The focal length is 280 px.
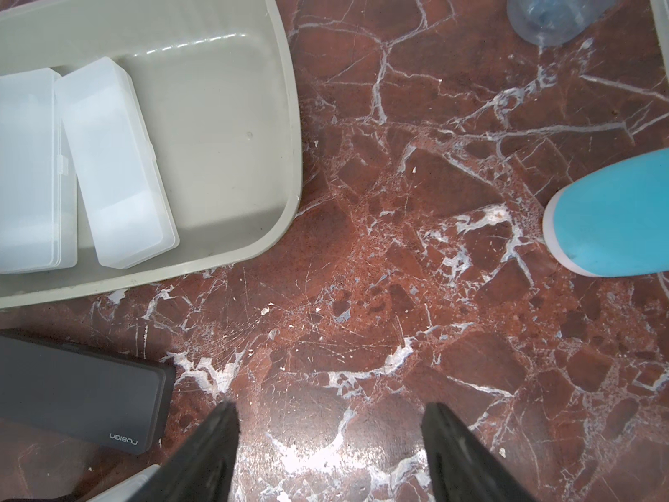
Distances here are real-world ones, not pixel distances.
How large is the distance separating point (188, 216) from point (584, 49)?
1.403ft

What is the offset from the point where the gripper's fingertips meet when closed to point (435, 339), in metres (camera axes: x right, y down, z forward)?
(0.094, 0.026, 0.168)

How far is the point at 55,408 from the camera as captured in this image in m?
0.254

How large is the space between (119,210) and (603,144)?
467mm

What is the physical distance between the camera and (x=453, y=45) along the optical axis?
0.960ft

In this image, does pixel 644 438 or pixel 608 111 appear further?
pixel 608 111

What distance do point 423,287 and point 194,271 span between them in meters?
0.201

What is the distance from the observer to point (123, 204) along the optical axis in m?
0.269

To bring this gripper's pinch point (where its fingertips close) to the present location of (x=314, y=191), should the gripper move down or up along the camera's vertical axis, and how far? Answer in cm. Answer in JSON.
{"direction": "up", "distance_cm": 10.7}

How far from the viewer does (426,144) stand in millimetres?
284

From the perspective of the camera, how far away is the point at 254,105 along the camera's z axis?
0.297 m

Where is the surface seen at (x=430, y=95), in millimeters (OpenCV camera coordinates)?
(97, -148, 289)

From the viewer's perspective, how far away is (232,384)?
271mm

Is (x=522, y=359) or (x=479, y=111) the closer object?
(x=522, y=359)

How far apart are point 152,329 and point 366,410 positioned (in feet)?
0.736

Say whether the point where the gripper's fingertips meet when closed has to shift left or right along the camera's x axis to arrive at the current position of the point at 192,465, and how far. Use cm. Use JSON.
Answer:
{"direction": "left", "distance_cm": 3.3}

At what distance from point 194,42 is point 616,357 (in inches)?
19.90

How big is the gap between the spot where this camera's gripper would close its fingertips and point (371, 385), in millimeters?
183

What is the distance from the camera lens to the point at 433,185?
0.279 m

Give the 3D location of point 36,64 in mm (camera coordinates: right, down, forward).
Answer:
(-317, -185, 295)

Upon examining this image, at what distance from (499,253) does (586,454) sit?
17.3 cm

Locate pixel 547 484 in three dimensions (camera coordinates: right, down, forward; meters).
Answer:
(0.183, 0.187, 0.244)

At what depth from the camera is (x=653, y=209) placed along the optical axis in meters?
0.178

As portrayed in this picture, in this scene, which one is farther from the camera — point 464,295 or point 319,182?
point 319,182

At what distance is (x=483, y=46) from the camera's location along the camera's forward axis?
0.952 ft
